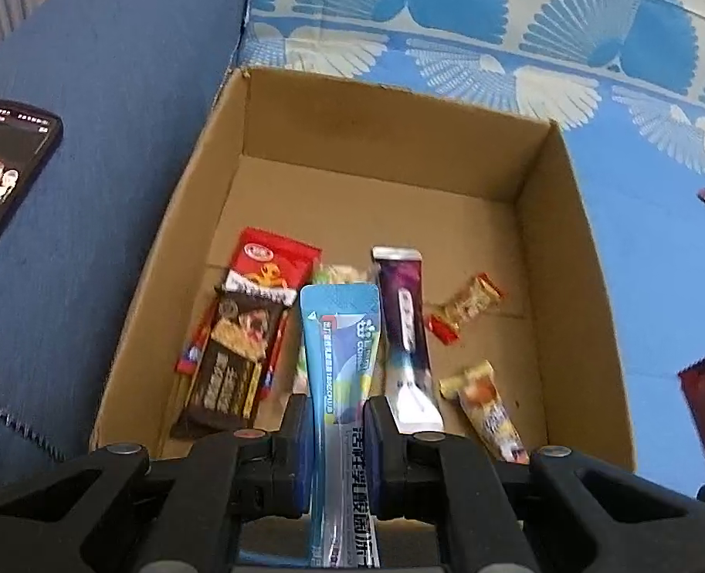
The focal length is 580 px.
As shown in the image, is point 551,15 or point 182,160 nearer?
point 182,160

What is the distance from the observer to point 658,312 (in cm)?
52.5

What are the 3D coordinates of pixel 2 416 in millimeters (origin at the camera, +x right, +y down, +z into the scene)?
(-178, 68, 250)

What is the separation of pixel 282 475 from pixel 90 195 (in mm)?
300

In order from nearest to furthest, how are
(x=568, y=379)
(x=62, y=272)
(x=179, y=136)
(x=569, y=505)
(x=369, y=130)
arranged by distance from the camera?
(x=569, y=505) → (x=62, y=272) → (x=568, y=379) → (x=179, y=136) → (x=369, y=130)

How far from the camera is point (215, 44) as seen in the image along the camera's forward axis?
538 mm

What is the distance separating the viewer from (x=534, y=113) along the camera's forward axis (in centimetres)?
69.4

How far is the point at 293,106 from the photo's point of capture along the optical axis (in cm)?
48.7

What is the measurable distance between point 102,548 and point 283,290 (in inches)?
14.50

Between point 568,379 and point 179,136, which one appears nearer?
point 568,379

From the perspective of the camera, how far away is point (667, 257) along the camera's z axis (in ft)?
1.875

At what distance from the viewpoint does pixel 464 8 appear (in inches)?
26.74

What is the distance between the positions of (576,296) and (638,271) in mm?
214

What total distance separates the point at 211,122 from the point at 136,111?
6.0cm

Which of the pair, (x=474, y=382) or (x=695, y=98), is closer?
(x=474, y=382)

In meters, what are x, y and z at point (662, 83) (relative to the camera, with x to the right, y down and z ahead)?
(0.460, -0.296, 0.724)

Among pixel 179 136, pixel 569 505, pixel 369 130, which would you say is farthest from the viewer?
pixel 369 130

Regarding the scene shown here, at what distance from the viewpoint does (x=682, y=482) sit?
417 millimetres

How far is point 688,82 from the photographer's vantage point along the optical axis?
0.715 m

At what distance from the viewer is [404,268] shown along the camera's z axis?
0.467 meters

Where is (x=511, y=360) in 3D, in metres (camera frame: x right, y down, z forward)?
(0.125, 0.058, 0.439)

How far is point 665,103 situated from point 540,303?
19.93 inches

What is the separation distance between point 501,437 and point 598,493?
0.293 meters
